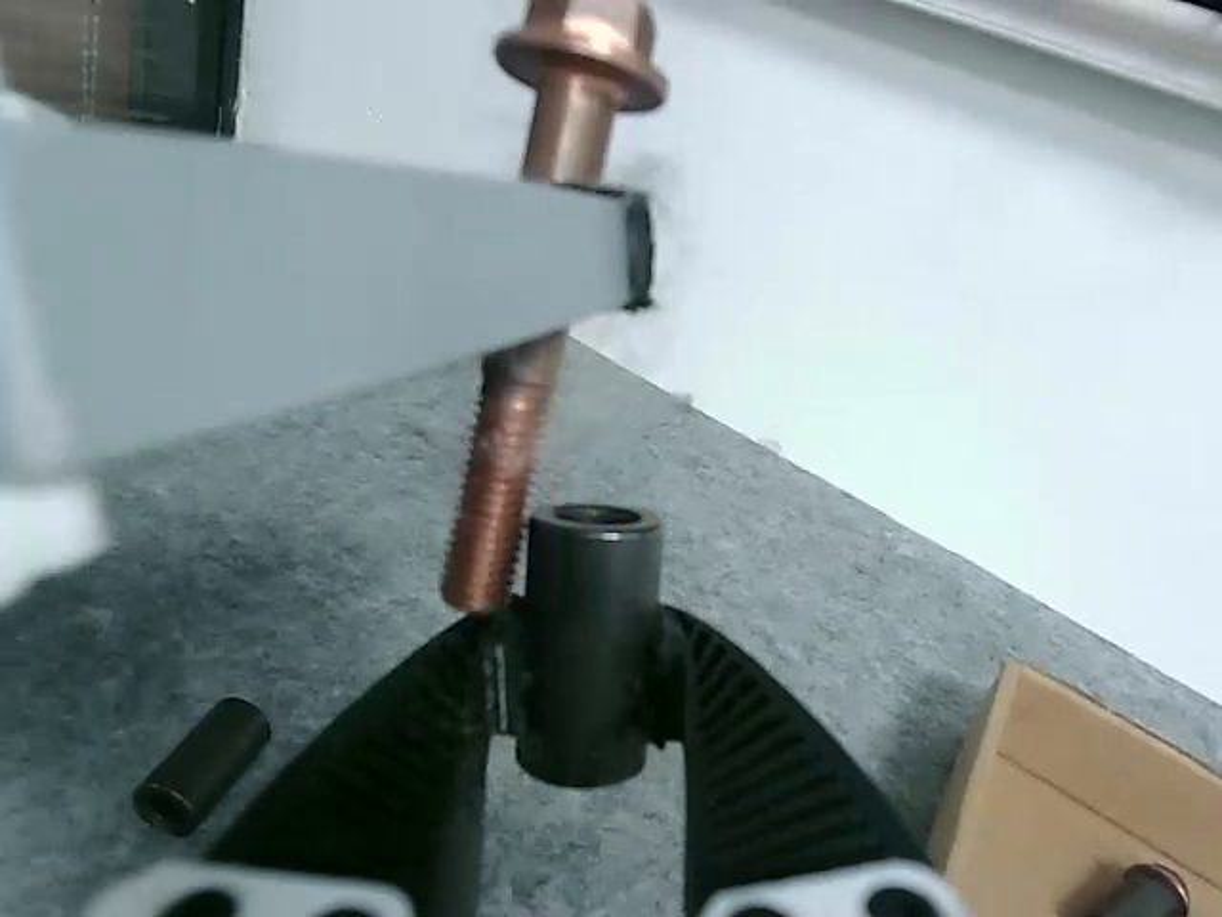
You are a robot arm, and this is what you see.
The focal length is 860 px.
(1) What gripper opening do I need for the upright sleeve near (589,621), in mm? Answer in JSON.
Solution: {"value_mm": 21}
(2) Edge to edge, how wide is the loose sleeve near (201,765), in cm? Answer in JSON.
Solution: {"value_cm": 1.8}
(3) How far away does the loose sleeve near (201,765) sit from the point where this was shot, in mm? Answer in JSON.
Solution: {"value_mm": 228}
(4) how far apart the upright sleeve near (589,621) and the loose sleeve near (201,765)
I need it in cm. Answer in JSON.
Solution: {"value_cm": 16.4}
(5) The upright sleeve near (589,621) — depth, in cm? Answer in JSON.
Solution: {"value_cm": 11.8}
